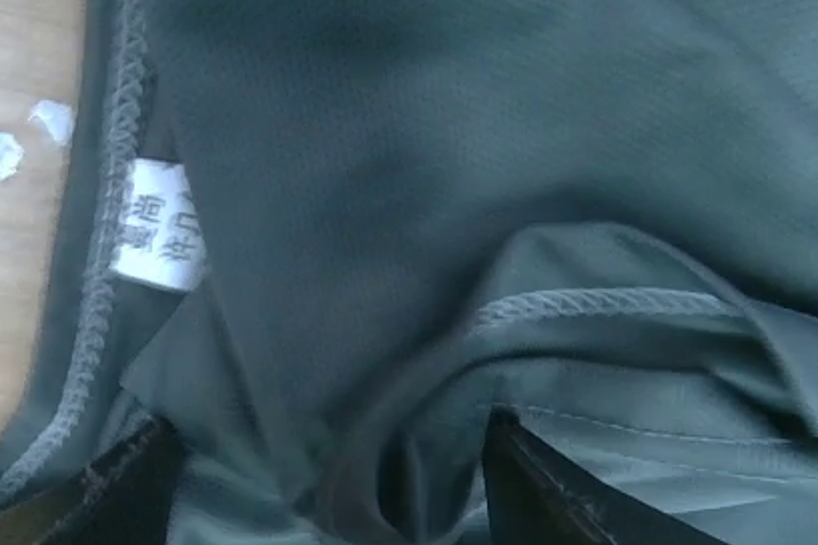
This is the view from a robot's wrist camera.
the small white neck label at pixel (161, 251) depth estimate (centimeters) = 13.2
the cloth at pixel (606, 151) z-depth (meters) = 0.132
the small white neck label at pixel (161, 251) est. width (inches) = 0.5
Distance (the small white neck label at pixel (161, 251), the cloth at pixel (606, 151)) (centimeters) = 7.7
